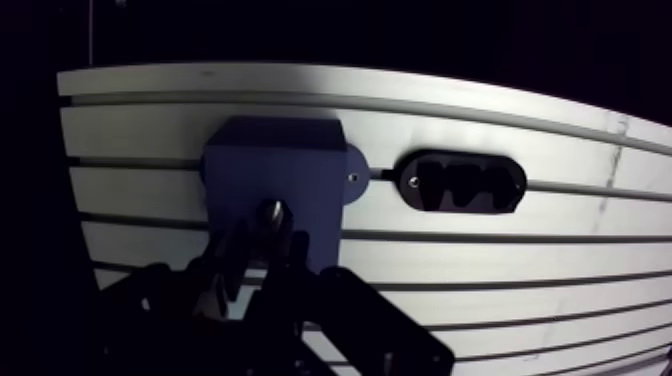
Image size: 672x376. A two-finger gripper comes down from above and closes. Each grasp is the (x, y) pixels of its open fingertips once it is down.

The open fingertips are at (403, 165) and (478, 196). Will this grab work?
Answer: No

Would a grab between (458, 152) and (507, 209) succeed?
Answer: No

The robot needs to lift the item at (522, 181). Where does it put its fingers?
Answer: [[461, 219], [473, 142]]

